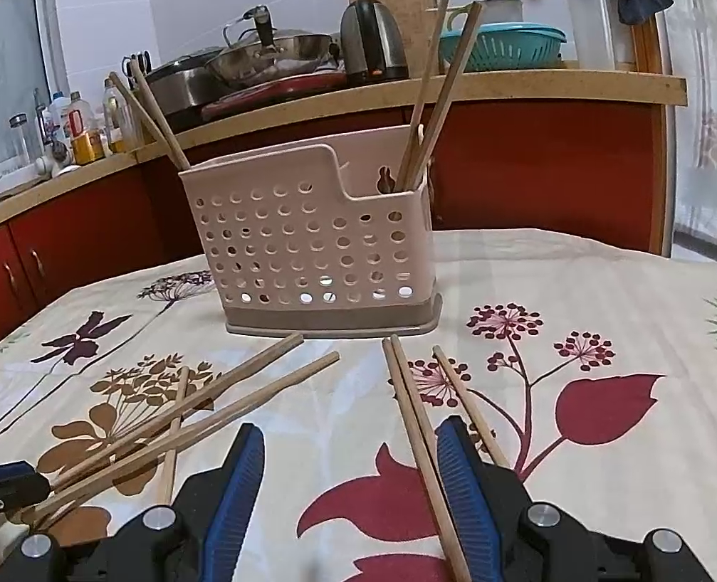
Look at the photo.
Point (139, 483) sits 21.5 cm from the camera.
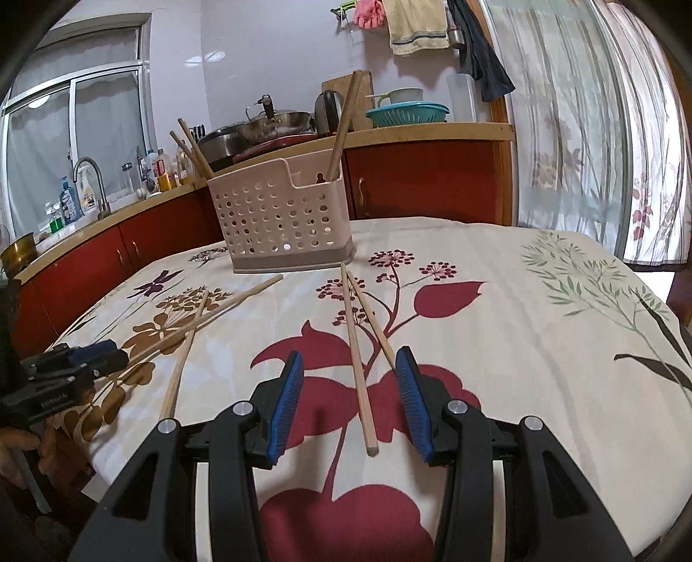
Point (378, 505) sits 9.3 cm from the camera.
